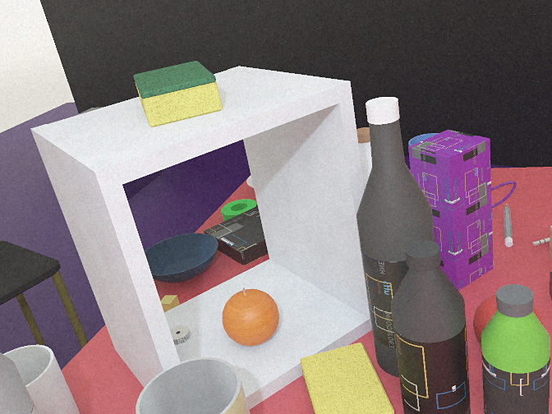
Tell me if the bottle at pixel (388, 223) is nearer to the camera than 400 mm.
Nope
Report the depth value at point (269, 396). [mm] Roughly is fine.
639 mm
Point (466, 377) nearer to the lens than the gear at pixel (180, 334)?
Yep
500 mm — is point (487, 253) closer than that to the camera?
Nope
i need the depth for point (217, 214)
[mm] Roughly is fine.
1107 mm
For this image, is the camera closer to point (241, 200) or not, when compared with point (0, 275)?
Yep
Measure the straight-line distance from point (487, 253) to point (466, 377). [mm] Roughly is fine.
265 mm
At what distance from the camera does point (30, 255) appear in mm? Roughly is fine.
1977 mm
